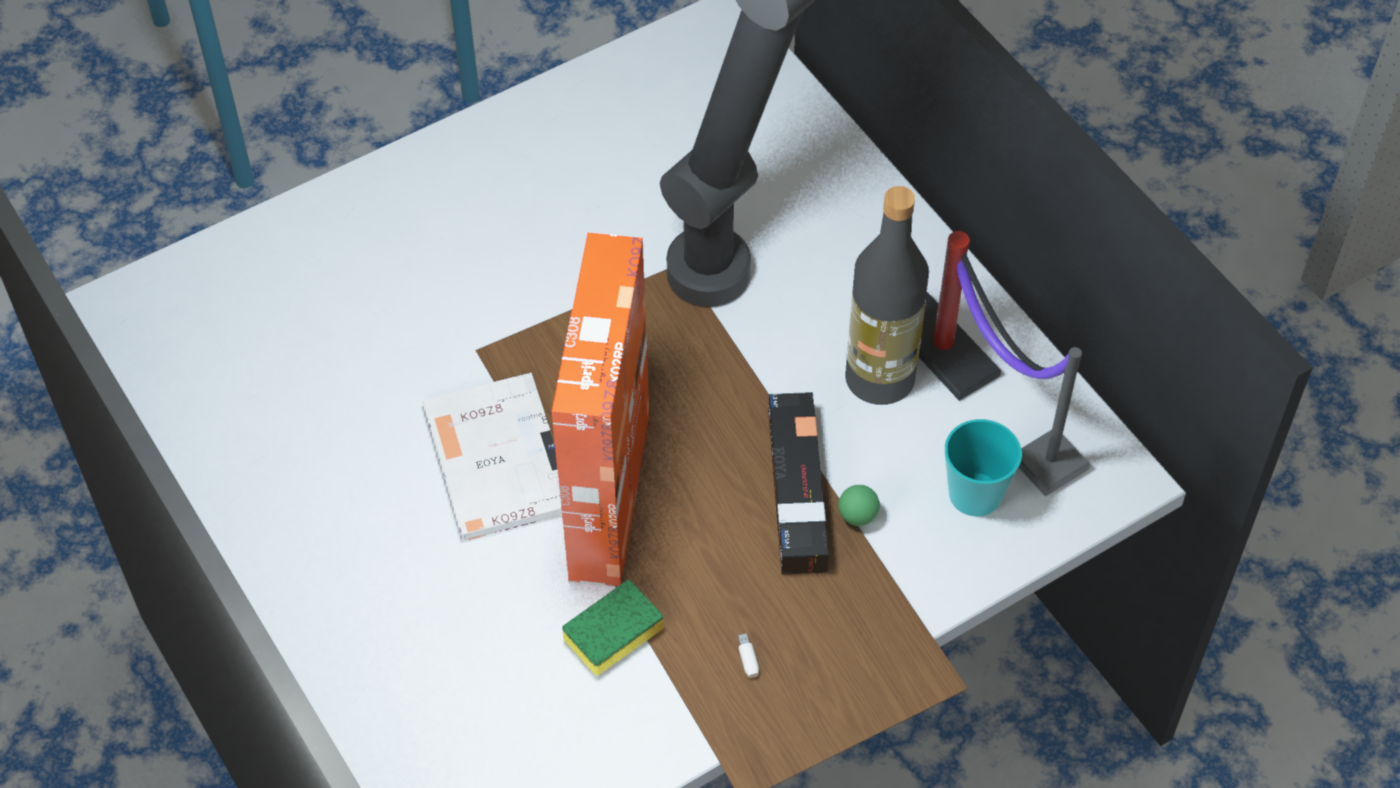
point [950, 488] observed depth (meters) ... 2.36
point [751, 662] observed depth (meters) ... 2.26
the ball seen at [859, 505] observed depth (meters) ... 2.33
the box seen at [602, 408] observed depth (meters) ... 2.08
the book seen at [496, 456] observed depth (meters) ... 2.40
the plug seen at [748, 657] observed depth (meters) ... 2.27
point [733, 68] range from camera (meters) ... 2.20
